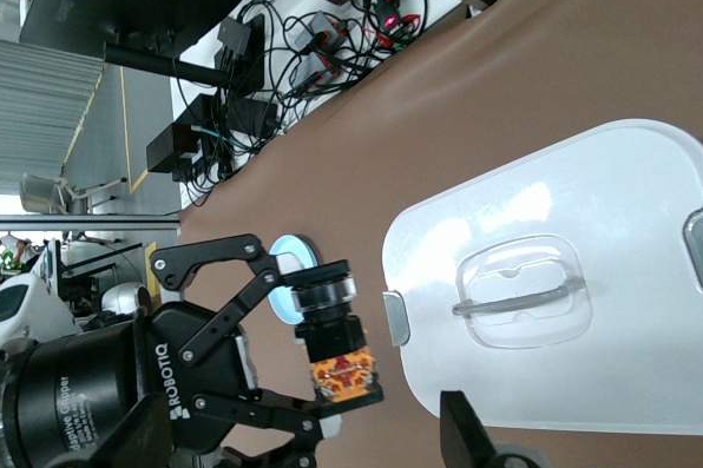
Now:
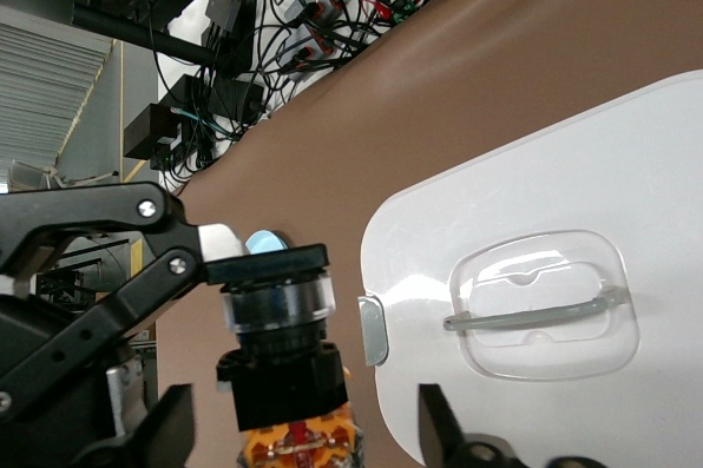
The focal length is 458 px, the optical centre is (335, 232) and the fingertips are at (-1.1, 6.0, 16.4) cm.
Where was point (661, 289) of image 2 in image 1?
[605, 277]
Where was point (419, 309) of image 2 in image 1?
[432, 299]
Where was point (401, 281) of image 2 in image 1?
[417, 278]
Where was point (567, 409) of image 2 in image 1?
[546, 367]
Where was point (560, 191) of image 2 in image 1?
[533, 207]
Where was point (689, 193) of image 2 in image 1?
[621, 209]
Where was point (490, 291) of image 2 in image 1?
[486, 283]
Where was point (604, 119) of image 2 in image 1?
[563, 153]
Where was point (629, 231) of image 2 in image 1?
[582, 236]
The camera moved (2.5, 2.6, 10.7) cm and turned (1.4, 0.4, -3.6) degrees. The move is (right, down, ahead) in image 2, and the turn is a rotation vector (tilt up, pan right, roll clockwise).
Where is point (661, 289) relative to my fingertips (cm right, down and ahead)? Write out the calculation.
Same point in image 1: (605, 277)
Lens distortion: small
Corrected for the turn = (605, 277) rotated by (-1.4, -0.4, 3.6) degrees = (598, 305)
Shift in x = 598 - 661 = -63 px
Pixels from centre = 598 - 335 = 263 px
Depth = (focal length · move right - pixels from centre · move ahead) / shift = (458 · 2.5 - 263 · 10.7) / (-63) = (1145 - 2814.1) / (-63) = -1669.1 / (-63) = 26.5 cm
Right of the camera ≈ 19.1 cm
Down from the camera ≈ 3.3 cm
Offset = (right, down, depth) - fingertips = (19.1, 3.3, 26.5) - (-1.1, 6.0, 16.4) = (20.2, -2.7, 10.1) cm
Between the fingers? no
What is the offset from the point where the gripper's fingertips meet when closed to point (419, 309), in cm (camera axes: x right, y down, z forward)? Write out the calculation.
Same point in image 1: (432, 299)
Lens distortion: small
Corrected for the turn = (432, 299) rotated by (-1.4, -0.4, 3.6) degrees = (424, 316)
Shift in y = 316 - 309 = 7 px, too small to triangulate
Estimated depth ≈ 38.9 cm
Right of the camera = (x - centre x) · depth / focal length = (419 - 335) · 38.9 / 458 = 7.1 cm
Down from the camera = (y - centre y) · depth / focal length = (309 - 232) · 38.9 / 458 = 6.5 cm
Offset = (right, down, depth) - fingertips = (7.1, 6.5, 38.9) - (-1.1, 6.0, 16.4) = (8.2, 0.5, 22.5) cm
Between the fingers? no
